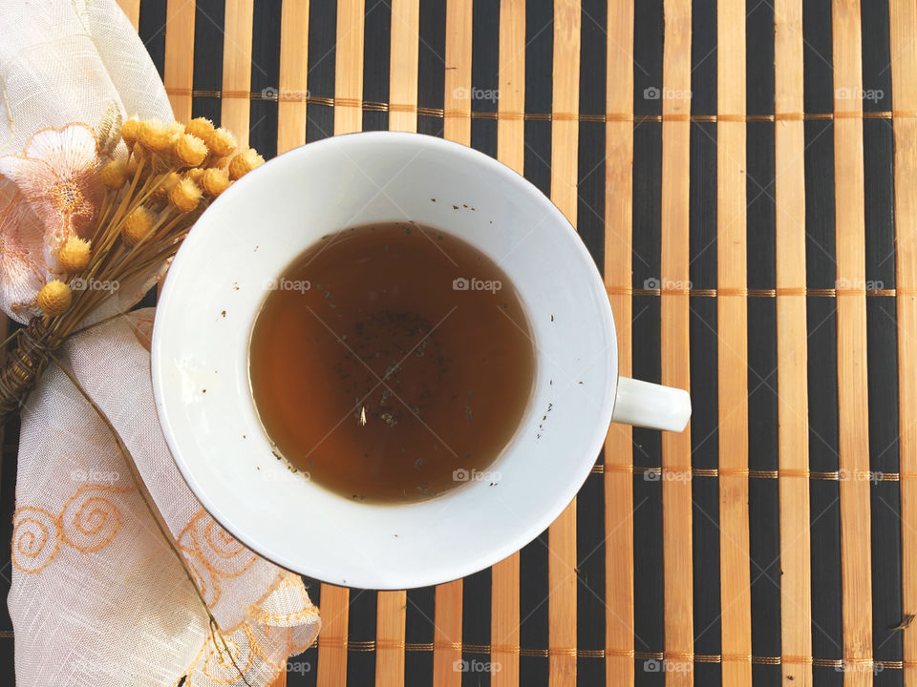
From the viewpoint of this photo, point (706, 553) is 24.3cm away.
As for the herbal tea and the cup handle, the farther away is the herbal tea.
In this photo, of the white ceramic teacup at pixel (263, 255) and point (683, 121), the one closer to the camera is the white ceramic teacup at pixel (263, 255).
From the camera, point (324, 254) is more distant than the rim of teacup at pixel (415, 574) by 3.4cm.
